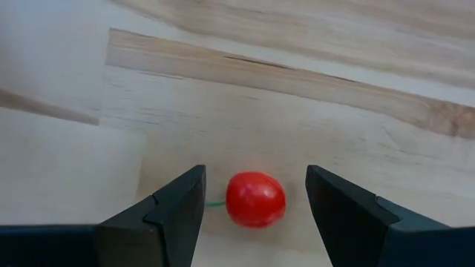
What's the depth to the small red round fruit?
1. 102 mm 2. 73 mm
1. 102 mm
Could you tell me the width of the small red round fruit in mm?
26 mm
